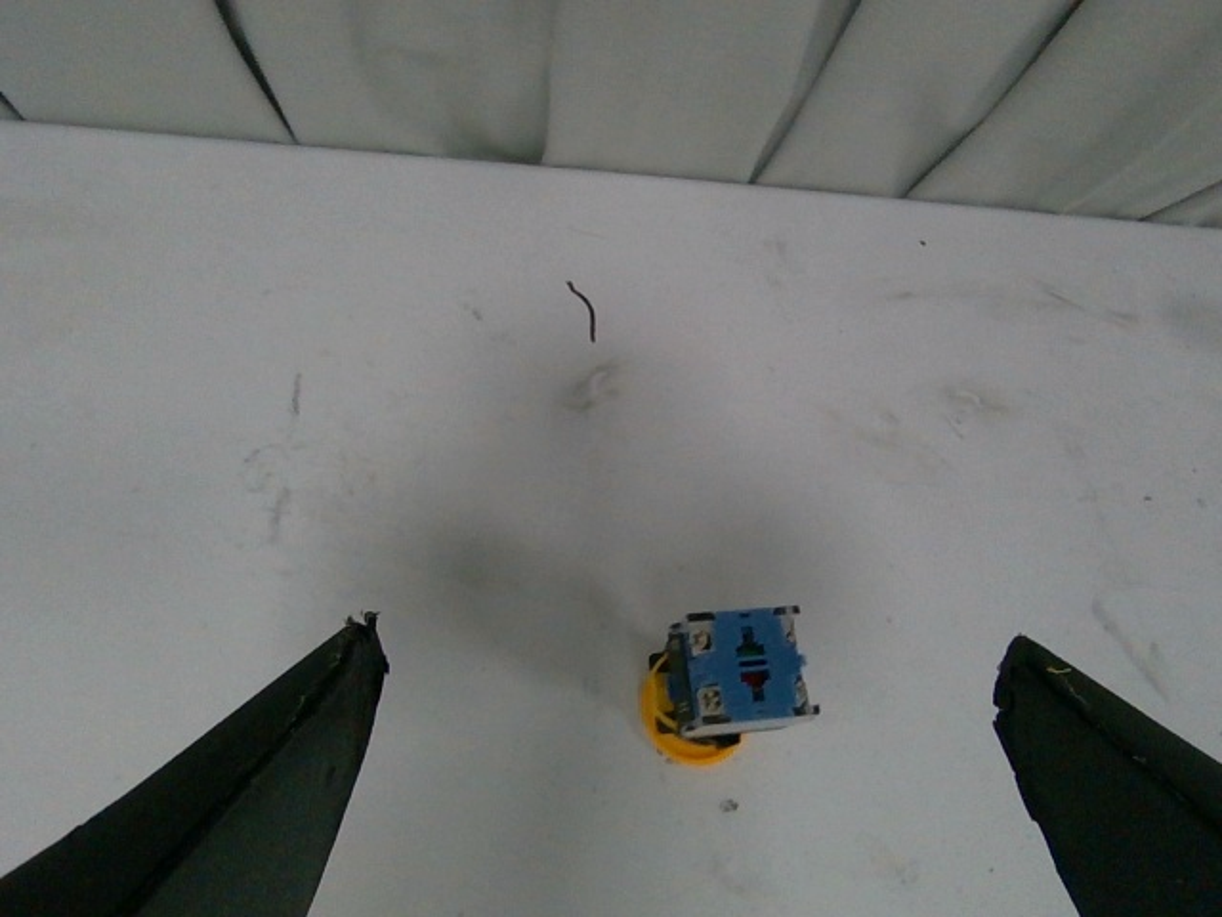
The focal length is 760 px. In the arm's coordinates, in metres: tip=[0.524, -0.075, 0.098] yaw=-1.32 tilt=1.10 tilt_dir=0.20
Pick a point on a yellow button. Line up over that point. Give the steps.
Yellow button: at (737, 681)
Spot straight below the gripper: (566, 820)
Error right in the image ≈ 0.037 m
Error up in the image ≈ 0.024 m
Image right, in the arm's axes = (cos(yaw), sin(yaw)) = (cos(-1.32), sin(-1.32)) = (0.248, -0.969)
Image up, in the arm's axes = (-sin(yaw), cos(yaw)) = (0.969, 0.248)
Move = error right × image right + error up × image up = 0.037 × (0.248, -0.969) + 0.024 × (0.969, 0.248) = (0.032, -0.030) m
Target = tip + move = (0.524, -0.075) + (0.032, -0.030) = (0.556, -0.105) m
Length of the move = √(0.032² + (-0.030)²) = 0.044 m
Lined up before moving (within 0.02 m)? 0.044 ≥ 0.02, so no
